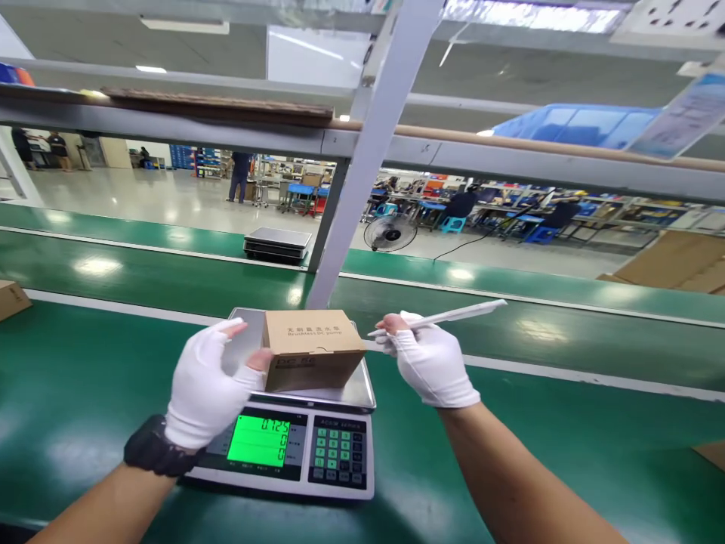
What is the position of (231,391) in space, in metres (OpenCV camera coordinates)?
(-0.121, 0.151, 0.197)

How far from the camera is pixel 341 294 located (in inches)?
35.24

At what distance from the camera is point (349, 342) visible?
1.029ft

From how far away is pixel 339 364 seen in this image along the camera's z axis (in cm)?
31.4

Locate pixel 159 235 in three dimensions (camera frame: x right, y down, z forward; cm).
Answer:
(-471.7, -116.8, 444.0)

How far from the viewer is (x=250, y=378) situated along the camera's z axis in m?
0.211

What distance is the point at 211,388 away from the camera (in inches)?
7.49

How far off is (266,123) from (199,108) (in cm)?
10.1

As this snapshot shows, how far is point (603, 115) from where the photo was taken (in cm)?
43.6

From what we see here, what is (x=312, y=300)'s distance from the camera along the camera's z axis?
488 millimetres

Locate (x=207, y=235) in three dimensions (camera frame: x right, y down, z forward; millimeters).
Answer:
(-4403, -1409, 5871)

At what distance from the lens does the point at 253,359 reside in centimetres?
21.7

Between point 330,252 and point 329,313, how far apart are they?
14.4 centimetres

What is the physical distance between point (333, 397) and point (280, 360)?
5.39 inches

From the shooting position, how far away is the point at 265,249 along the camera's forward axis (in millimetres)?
903

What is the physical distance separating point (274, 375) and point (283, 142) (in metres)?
0.445

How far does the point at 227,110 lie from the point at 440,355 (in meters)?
0.494

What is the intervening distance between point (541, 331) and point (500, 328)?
163 millimetres

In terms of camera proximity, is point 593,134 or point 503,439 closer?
point 503,439
